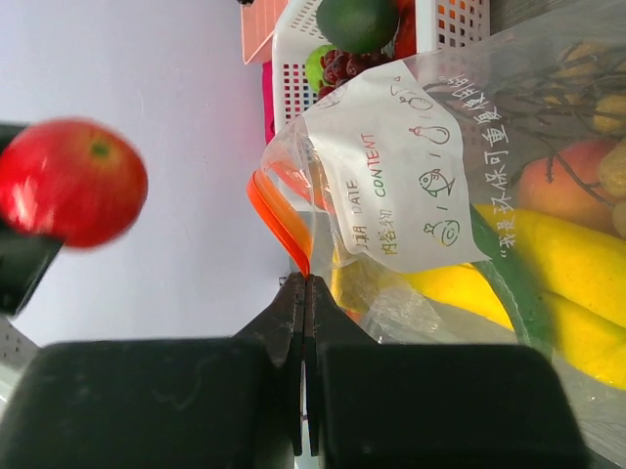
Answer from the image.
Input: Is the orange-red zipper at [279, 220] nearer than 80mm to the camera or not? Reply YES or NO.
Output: NO
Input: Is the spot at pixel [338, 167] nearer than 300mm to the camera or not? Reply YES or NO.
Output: YES
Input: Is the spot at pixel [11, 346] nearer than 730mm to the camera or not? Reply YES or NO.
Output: YES
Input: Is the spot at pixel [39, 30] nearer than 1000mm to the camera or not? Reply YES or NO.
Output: YES
